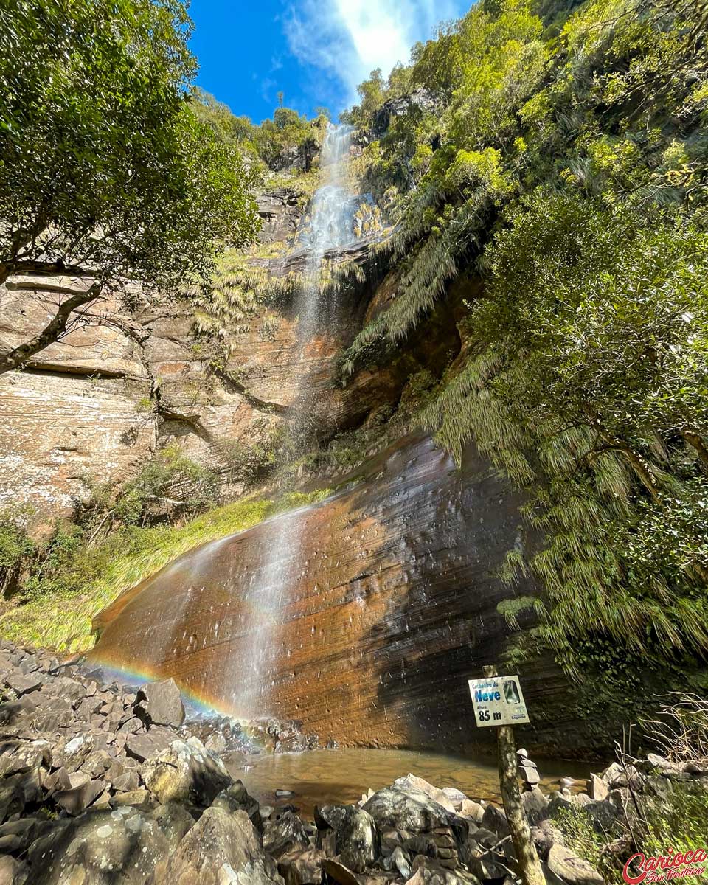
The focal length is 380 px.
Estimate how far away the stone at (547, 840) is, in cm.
235.7
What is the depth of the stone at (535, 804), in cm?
274.8
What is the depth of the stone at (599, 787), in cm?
286.5
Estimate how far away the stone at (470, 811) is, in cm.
293.6
